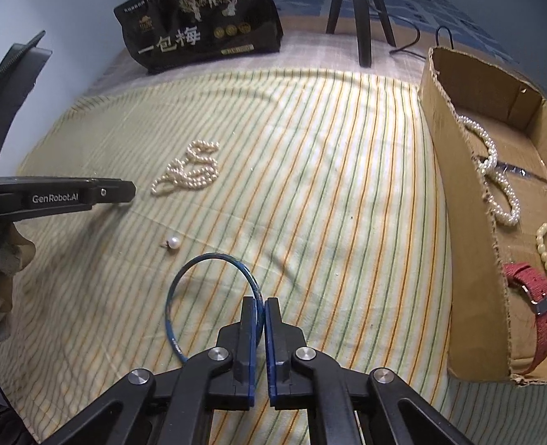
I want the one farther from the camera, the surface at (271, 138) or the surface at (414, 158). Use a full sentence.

Of the surface at (271, 138) and the surface at (414, 158), the more remote from the camera is the surface at (271, 138).

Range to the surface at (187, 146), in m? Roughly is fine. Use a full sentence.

Seen from the camera, the surface at (187, 146) lies at a depth of 0.22 m.

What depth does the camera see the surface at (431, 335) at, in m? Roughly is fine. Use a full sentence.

The surface at (431, 335) appears at a camera distance of 0.12 m.

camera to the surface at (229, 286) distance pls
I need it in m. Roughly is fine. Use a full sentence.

The surface at (229, 286) is at a depth of 0.15 m.

